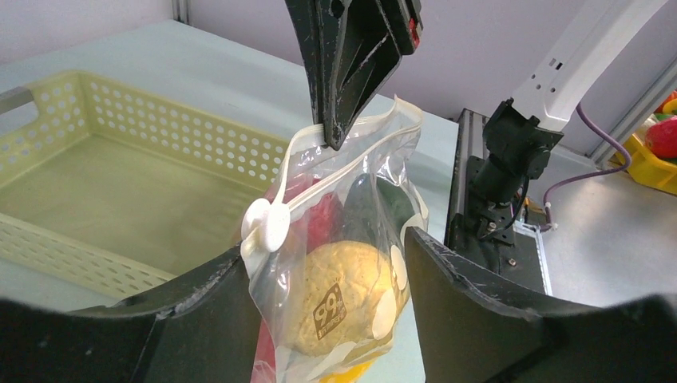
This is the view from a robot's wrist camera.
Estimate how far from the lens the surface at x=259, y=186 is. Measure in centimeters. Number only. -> 43.9
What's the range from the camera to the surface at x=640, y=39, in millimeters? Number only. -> 615
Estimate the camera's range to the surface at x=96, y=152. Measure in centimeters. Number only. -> 42.3
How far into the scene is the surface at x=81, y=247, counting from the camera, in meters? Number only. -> 0.243
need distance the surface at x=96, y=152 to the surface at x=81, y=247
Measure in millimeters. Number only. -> 234
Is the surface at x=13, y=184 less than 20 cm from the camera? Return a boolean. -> false
